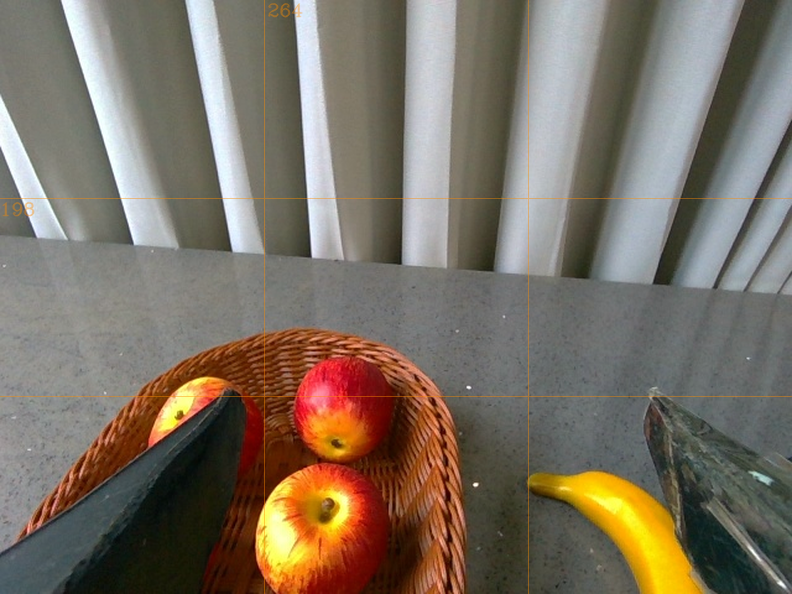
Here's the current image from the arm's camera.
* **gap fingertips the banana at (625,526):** 0.29 m
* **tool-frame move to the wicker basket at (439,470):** right: 0.02 m, down: 0.17 m and forward: 0.13 m
